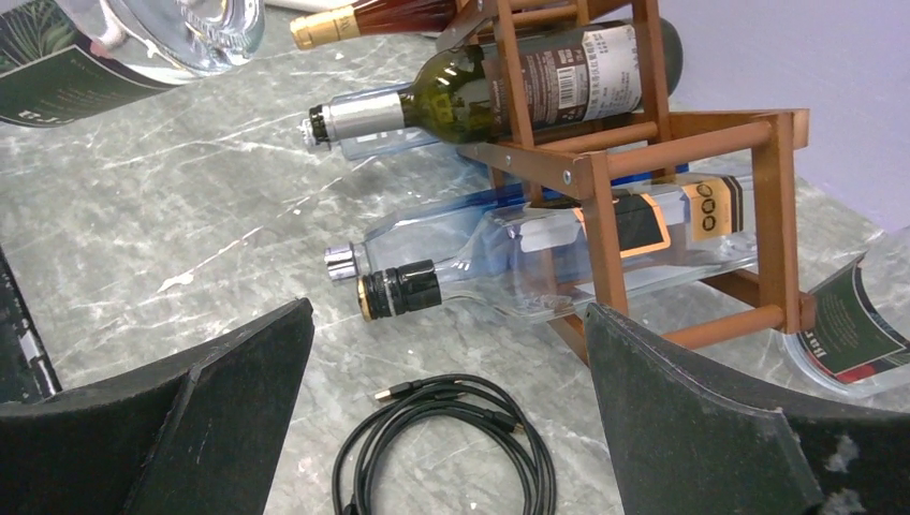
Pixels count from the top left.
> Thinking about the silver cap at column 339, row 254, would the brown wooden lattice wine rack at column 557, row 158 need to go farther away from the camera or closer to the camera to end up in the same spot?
Farther.
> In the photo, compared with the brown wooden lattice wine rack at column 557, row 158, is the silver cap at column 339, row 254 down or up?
Down.
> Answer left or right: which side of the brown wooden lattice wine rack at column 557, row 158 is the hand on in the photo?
Left.
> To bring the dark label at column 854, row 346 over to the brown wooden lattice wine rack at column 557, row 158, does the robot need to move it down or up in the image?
Up.
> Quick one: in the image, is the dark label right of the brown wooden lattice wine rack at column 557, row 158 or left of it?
Right.
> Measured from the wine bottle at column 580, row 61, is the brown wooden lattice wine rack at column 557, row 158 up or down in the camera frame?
Down.
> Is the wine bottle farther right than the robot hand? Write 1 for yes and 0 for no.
1
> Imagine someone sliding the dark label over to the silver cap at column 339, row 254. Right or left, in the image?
Left.
